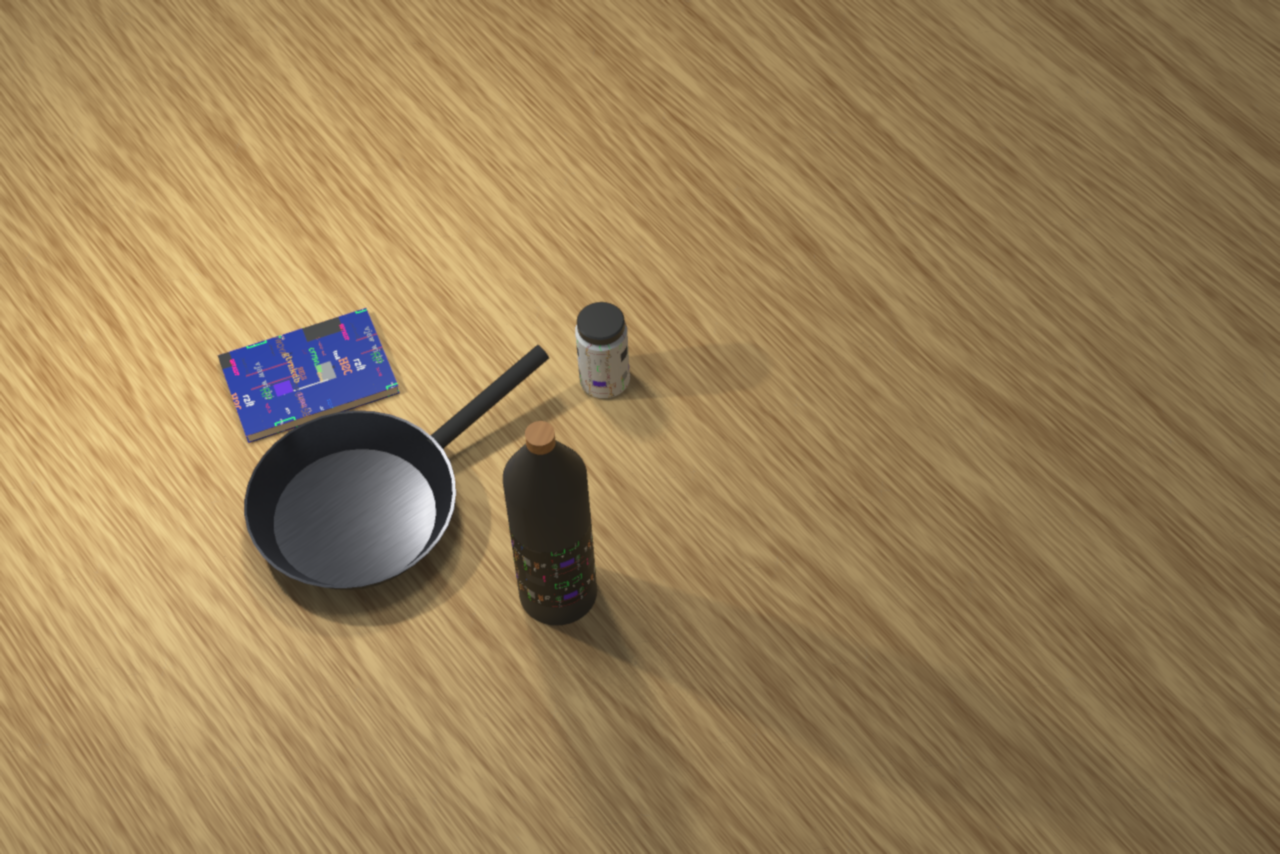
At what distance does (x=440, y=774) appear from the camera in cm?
229.9

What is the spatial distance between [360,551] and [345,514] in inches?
2.14

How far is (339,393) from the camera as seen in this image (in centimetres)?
257.0

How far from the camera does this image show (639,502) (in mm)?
2488

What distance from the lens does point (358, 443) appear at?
2.534m

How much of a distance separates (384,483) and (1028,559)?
741mm

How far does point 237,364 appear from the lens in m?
2.599

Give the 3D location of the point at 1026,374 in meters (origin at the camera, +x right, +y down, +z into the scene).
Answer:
(0.460, -0.063, 2.577)

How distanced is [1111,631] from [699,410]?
1.778 ft

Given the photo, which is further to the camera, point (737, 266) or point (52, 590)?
point (737, 266)

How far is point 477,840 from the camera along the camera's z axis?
2.254 m

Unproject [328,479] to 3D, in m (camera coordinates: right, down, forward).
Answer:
(-0.362, 0.061, 2.514)

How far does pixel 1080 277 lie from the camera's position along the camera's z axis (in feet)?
8.721

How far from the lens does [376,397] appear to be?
101.49 inches

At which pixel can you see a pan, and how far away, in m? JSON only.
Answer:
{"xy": [361, 491], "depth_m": 2.503}

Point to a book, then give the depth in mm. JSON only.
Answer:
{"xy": [308, 374], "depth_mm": 2587}

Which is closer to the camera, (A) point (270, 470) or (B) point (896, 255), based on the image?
(A) point (270, 470)

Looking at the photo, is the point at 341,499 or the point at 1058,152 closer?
the point at 341,499

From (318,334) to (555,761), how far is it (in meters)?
0.640
